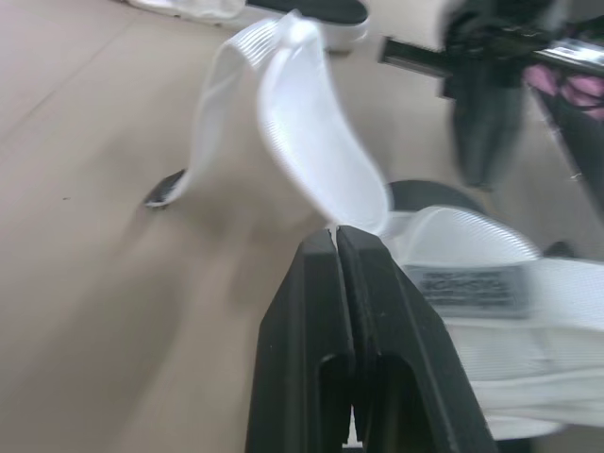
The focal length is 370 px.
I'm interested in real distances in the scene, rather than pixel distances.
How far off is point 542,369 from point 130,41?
30.5 cm

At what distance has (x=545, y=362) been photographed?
0.346ft

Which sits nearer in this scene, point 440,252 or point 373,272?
point 373,272

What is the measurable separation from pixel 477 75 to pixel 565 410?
14.9 cm

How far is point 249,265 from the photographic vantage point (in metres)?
0.168

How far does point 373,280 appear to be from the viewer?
0.223ft

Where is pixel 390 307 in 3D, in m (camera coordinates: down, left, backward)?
(0.014, -0.015, -0.063)

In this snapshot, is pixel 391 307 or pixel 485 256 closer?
pixel 391 307

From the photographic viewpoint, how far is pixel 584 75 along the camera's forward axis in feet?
0.634

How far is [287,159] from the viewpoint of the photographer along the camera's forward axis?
12.1cm

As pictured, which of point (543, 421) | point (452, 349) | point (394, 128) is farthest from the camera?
point (394, 128)

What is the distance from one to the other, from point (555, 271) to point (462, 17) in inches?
5.70

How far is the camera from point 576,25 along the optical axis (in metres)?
0.182

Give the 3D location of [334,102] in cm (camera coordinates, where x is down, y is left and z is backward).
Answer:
(-5.1, -1.3, -15.6)

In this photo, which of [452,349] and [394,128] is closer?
[452,349]

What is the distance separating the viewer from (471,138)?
0.176m

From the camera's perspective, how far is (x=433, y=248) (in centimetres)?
13.8

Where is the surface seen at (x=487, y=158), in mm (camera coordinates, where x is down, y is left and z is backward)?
(-31, -86, -175)

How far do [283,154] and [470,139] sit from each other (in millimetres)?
104

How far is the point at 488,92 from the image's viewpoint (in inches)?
6.99

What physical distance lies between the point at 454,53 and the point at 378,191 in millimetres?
104

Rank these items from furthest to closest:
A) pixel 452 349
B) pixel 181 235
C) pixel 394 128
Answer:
pixel 394 128 → pixel 181 235 → pixel 452 349

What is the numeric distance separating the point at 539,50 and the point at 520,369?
155 mm
